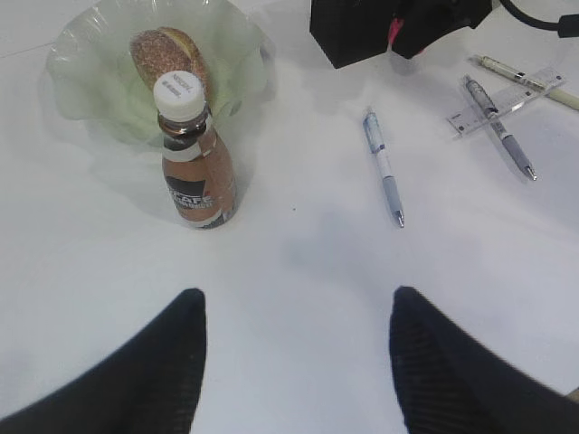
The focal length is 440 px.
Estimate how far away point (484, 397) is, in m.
0.07
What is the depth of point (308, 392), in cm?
35.9
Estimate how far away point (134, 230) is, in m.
0.42
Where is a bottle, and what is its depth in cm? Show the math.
Pixel: (197, 167)
Edges: (163, 159), (220, 140)
Apparent size = sqrt((220 - 163)^2 + (159 - 140)^2) = 60 px
Physical size: about 4.6 cm
Distance from the camera = focal length * physical size / apparent size = 440 * 4.6 / 60 = 33.7 cm
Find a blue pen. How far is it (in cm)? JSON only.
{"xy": [371, 122], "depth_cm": 48.0}
